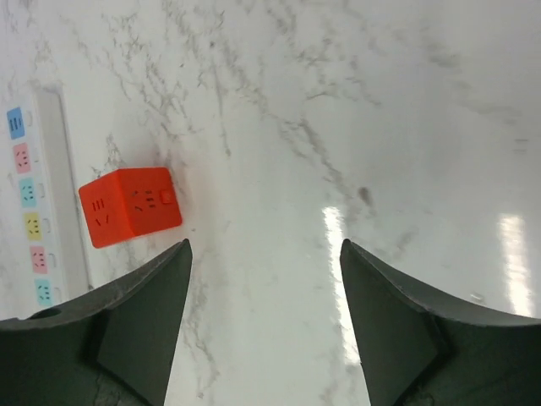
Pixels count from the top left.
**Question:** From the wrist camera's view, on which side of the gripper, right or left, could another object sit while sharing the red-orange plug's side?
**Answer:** left

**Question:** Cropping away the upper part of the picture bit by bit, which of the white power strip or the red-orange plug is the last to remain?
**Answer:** the red-orange plug

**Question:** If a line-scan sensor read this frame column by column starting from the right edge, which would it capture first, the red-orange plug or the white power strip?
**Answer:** the red-orange plug

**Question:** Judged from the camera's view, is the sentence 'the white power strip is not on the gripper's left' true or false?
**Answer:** false

